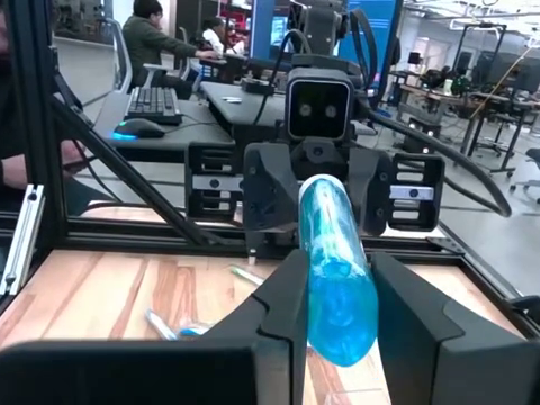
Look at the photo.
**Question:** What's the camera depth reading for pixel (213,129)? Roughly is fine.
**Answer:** 108 cm.

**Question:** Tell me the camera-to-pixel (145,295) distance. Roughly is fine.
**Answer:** 52 cm.

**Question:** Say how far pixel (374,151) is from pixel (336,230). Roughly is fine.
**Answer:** 14 cm.

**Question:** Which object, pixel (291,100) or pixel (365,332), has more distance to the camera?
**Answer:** Pixel (291,100).

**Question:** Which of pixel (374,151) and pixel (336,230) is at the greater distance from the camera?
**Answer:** Pixel (374,151).

